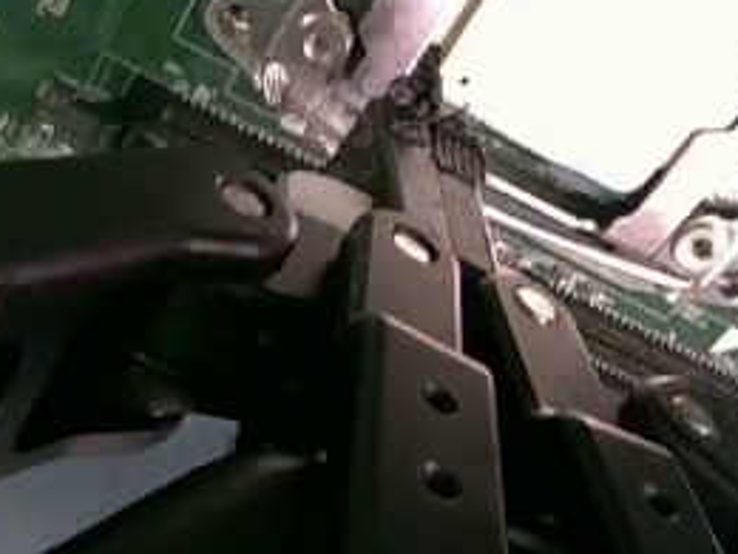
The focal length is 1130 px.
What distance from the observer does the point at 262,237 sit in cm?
10.8

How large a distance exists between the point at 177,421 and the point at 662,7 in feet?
0.309

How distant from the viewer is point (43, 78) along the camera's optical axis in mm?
175

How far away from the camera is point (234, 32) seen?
0.170 m

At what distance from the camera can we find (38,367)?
95 mm

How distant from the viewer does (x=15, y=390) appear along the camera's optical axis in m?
0.094

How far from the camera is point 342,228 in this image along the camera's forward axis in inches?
4.99

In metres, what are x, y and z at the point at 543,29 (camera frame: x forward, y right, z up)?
(0.161, 0.025, 0.035)

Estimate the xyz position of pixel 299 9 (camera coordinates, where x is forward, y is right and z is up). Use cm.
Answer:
(16.3, -1.0, 3.9)

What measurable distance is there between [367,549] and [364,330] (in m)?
0.029

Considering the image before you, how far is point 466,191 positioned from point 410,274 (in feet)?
0.102

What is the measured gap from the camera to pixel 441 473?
0.086 metres

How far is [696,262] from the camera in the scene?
18.4 cm

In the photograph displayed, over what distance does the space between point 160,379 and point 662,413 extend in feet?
0.171

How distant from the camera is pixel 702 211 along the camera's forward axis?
18.1 cm

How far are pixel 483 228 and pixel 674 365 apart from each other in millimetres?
77

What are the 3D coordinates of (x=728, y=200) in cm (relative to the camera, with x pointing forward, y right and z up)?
(18.1, 5.7, 1.2)
